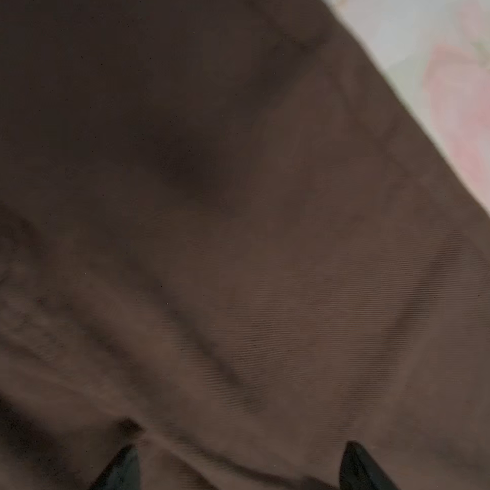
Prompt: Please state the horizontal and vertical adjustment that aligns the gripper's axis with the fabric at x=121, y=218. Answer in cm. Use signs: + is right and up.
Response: [-5.5, 3.0]

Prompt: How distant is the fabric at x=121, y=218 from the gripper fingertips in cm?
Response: 11.4

